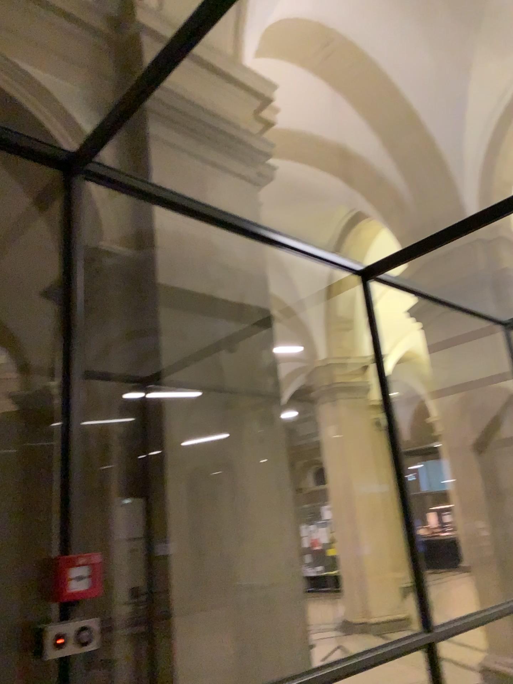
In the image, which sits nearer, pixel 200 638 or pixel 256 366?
pixel 200 638

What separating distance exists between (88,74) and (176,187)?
0.72 meters

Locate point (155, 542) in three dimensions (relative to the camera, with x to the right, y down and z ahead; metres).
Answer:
(-0.46, 0.95, 2.59)

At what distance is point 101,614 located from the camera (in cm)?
228

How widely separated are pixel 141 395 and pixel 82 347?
0.45 m

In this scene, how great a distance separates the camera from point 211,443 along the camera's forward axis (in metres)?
2.81

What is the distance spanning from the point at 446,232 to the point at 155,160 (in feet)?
5.65

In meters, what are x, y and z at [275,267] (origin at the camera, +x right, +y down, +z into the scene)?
(0.12, -0.41, 3.47)

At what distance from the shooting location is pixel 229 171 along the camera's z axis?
2.57 meters

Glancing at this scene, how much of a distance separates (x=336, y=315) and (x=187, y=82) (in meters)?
1.84

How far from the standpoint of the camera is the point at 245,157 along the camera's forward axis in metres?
2.51

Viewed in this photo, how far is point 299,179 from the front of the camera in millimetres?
2760

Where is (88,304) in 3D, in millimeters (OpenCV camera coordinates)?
(-937, -169, 3189)

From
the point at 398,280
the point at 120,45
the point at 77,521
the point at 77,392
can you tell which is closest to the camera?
the point at 120,45

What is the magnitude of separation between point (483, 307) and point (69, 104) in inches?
130

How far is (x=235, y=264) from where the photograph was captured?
3318mm

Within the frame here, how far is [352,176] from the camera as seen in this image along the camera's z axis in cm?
273

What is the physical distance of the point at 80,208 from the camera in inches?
128

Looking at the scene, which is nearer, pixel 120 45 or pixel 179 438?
pixel 120 45

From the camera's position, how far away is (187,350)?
3.04m

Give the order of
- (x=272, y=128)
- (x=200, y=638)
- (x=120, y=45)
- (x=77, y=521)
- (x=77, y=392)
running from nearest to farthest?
(x=120, y=45) → (x=272, y=128) → (x=200, y=638) → (x=77, y=521) → (x=77, y=392)

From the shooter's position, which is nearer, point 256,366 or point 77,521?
point 77,521

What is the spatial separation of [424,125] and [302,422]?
163 centimetres
